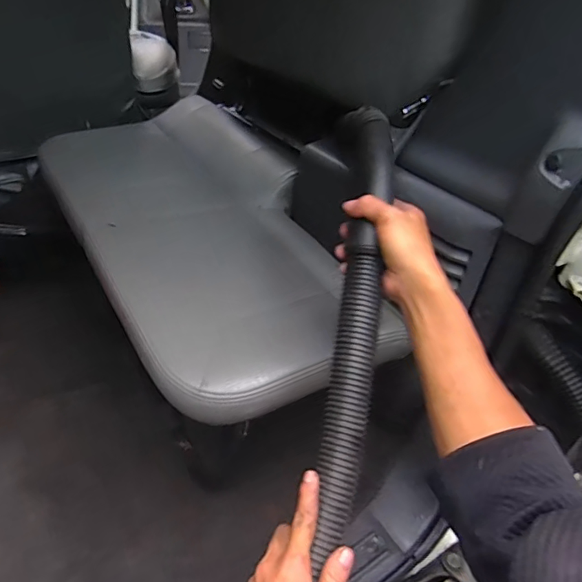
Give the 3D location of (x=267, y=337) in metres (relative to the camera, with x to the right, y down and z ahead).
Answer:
(-0.030, 0.056, 0.578)

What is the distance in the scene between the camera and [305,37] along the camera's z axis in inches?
31.71

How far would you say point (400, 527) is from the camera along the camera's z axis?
0.694 m

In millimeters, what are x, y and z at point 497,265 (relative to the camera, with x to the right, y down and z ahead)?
(227, -28, 570)

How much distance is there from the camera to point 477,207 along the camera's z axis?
22.58 inches

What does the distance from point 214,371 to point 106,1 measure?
957mm

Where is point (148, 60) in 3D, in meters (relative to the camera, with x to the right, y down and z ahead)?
(-0.369, -0.593, 1.215)

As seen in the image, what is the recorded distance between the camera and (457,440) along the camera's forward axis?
1.317 ft

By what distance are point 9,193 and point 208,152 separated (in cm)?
58.3

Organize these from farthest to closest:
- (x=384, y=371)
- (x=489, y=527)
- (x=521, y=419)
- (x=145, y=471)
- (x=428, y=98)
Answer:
(x=384, y=371), (x=145, y=471), (x=428, y=98), (x=521, y=419), (x=489, y=527)

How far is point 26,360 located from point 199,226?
53.9cm

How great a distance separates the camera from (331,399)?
43.9 centimetres

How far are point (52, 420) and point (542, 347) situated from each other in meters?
0.704

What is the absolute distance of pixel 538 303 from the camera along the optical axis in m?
0.607

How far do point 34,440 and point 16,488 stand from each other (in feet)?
0.248

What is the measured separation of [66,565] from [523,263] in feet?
2.175

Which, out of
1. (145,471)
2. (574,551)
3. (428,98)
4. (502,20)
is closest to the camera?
(574,551)

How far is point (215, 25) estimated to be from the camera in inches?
41.34

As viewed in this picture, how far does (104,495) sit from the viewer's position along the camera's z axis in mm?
673

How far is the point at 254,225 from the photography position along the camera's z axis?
2.515 feet

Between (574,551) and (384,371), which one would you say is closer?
(574,551)

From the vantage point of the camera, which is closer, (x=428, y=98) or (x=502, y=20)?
(x=502, y=20)
